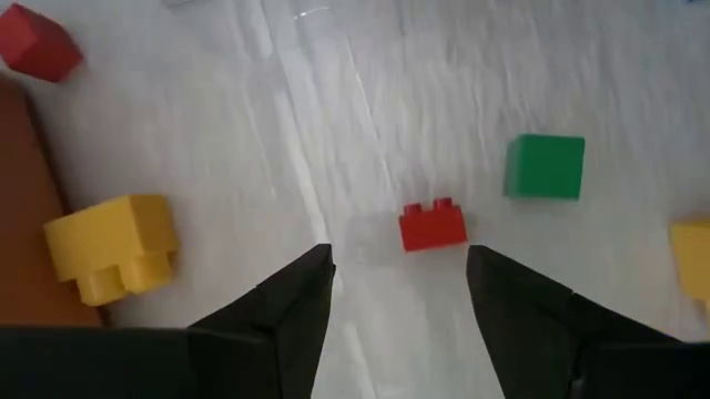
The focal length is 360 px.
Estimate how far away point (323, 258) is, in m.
0.096
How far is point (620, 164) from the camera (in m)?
0.197
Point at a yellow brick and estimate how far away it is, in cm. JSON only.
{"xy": [110, 244], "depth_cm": 21.1}
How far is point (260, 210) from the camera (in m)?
0.232
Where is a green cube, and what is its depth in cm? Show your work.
Position in the image: (545, 166)
Opposite edges: (542, 197), (546, 135)
Size in pixels = √((546 − 542)² + (197 − 135)²) = 62 px
Actual size ≈ 3.0 cm
Depth = focal length × actual size ÷ size in pixels = 360 × 3.0 ÷ 62 = 17.4 cm
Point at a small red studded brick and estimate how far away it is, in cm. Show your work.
Position in the image: (433, 226)
Opposite edges: (401, 230), (463, 218)
Size in pixels = √((463 − 401)² + (230 − 218)²) = 63 px
Actual size ≈ 3.2 cm
Depth = focal length × actual size ÷ size in pixels = 360 × 3.2 ÷ 63 = 18.3 cm
